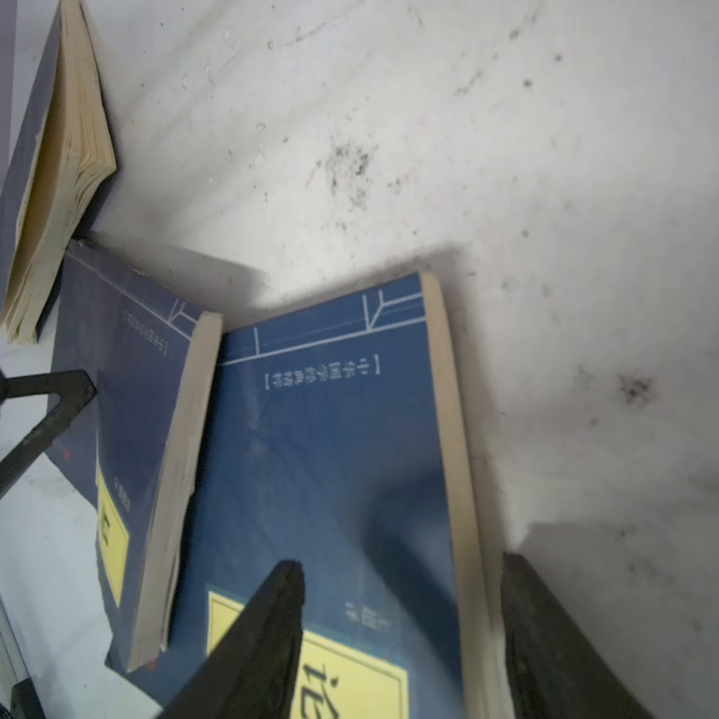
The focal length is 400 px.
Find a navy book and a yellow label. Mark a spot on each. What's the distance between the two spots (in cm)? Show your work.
Navy book: pixel (135, 335), depth ≈ 16.9 cm
Yellow label: pixel (346, 685), depth ≈ 10.6 cm
Gap in the image plane ≈ 13.1 cm
Depth gap = 16.9 − 10.6 = 6.3 cm
Distance = √(gap in the image plane² + depth gap²) = √(13.1² + 6.3²) = 14.5 cm
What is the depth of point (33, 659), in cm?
32.5
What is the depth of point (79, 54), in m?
0.231
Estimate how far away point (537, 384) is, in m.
0.095
